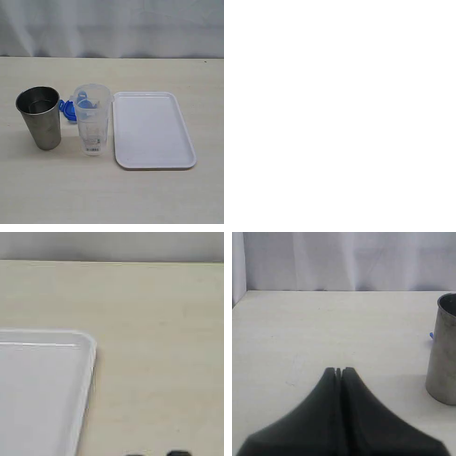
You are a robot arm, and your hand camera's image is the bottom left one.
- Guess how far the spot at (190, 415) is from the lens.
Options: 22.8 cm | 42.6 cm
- 42.6 cm
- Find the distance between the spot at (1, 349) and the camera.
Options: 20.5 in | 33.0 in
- 20.5 in
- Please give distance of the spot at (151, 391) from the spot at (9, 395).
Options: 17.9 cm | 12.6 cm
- 12.6 cm
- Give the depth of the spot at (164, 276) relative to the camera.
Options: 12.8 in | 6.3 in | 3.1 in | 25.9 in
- 25.9 in
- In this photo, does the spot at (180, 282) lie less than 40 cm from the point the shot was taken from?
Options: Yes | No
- No
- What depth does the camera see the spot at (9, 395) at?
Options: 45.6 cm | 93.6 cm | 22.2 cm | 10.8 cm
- 45.6 cm
